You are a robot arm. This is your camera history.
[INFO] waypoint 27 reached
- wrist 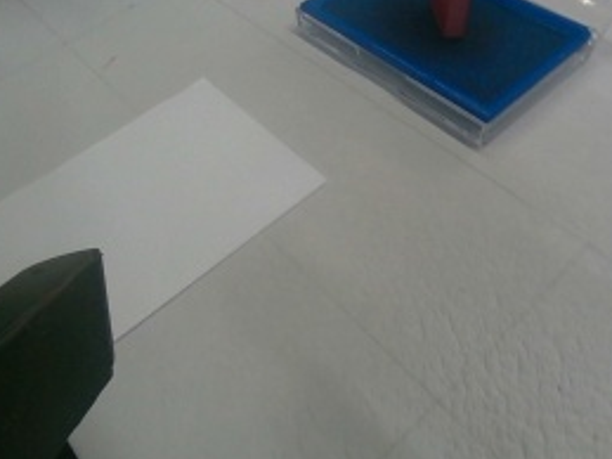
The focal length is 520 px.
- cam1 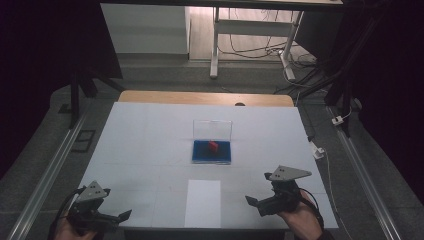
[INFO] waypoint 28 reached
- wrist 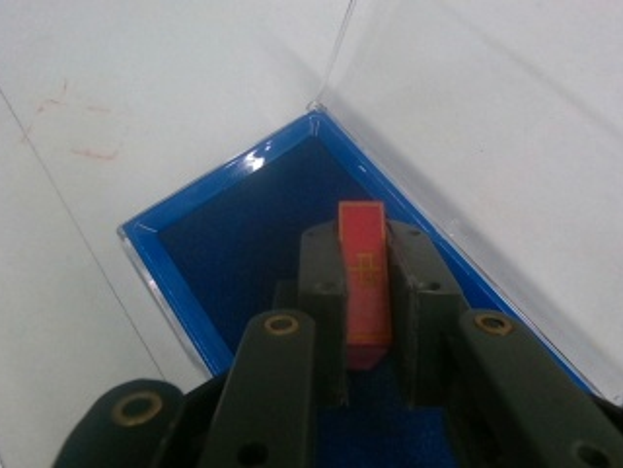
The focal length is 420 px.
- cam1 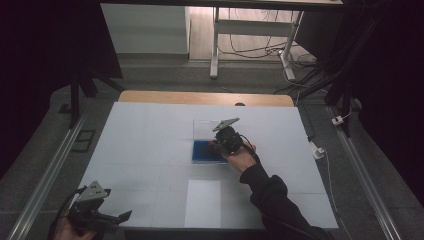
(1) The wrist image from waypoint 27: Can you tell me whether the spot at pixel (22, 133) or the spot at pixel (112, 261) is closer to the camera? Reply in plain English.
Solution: The closer one is the spot at pixel (112, 261).
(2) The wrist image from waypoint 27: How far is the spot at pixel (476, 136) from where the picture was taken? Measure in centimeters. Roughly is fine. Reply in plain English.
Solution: 24cm from the camera.
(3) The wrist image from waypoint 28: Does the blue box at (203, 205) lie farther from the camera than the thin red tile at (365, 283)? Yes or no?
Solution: yes
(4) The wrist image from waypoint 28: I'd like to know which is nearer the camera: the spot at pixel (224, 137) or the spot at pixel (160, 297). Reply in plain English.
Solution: The spot at pixel (160, 297) is closer to the camera.
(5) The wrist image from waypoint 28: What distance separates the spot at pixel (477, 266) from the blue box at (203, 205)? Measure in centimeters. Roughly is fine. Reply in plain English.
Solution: Looks like 10cm.
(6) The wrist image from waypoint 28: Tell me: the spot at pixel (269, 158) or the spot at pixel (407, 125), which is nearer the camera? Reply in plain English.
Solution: Looks like the spot at pixel (269, 158).
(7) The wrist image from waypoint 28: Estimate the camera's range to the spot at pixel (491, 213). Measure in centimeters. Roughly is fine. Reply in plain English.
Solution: Maybe 16cm.
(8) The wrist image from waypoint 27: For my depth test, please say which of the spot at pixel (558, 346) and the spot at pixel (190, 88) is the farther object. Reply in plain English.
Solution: The farther one is the spot at pixel (190, 88).
